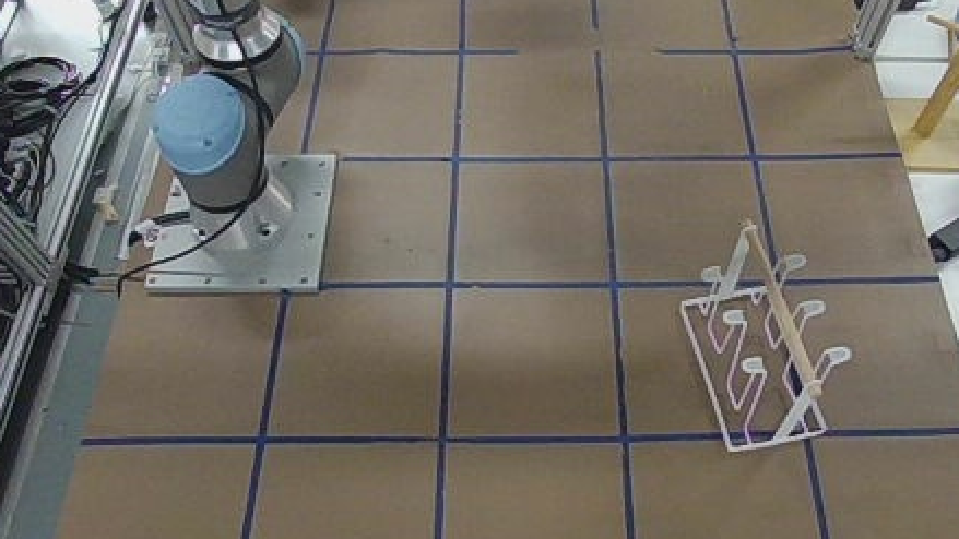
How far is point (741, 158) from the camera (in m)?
1.300
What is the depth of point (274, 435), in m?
1.069
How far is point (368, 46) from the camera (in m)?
1.427
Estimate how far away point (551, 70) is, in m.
1.396
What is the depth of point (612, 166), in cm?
129.3
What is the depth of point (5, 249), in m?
1.874
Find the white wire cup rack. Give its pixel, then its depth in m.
(750, 337), 1.136 m
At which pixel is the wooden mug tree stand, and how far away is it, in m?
(944, 129), 1.402 m
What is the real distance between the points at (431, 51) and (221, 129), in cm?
51.5
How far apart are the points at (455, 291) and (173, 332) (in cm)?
40.4
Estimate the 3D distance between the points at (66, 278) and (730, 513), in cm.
179.4
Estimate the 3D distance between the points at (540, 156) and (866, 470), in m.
0.674
